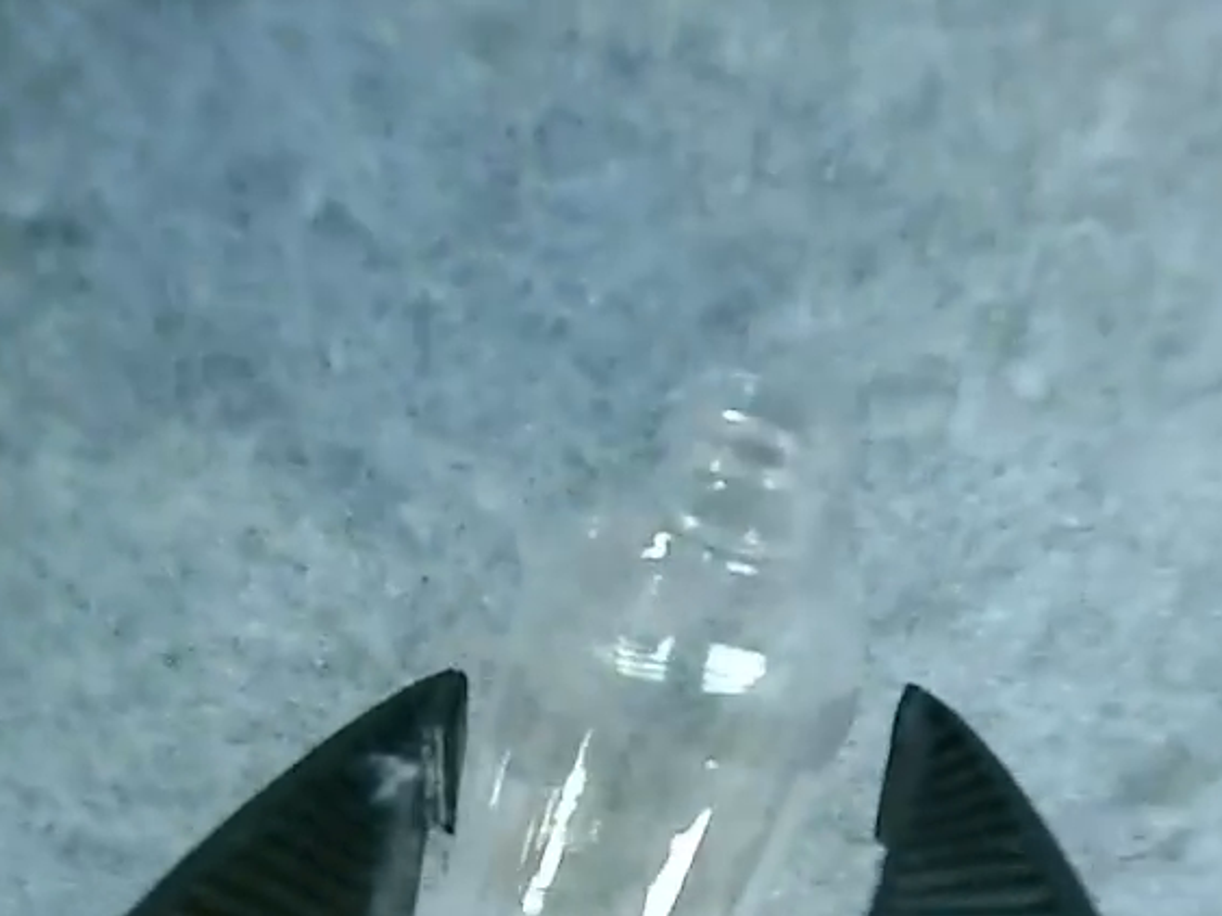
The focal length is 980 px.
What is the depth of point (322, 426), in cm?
12.9
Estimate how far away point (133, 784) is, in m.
0.168
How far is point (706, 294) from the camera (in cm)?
11.5
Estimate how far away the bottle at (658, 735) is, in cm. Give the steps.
Actual size ≈ 5.2 cm
Endpoints: (504, 663), (805, 804)
Size in pixels = √((805 − 504)² + (804 − 663)²) = 332 px
Distance from the camera = focal length × actual size / size in pixels = 980 × 5.2 / 332 = 15.3 cm
